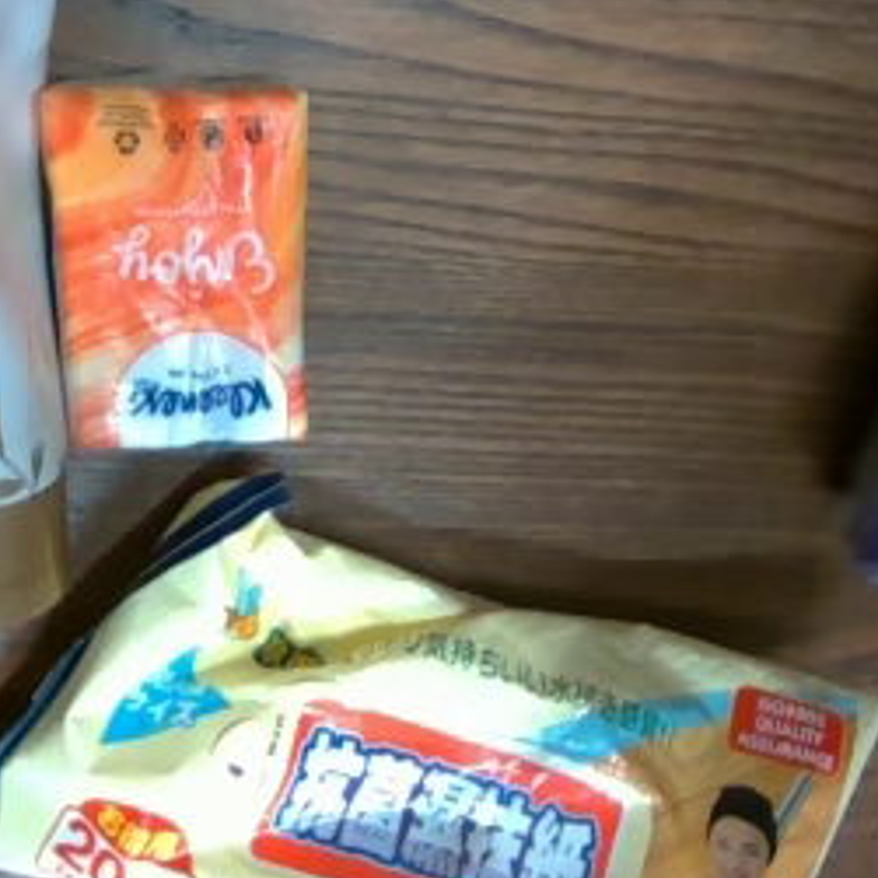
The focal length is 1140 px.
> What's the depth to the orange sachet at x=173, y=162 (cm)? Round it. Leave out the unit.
22
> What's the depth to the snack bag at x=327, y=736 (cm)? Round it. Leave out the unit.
27
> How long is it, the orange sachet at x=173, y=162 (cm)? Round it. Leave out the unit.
7
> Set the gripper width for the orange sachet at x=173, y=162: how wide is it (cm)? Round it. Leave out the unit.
5
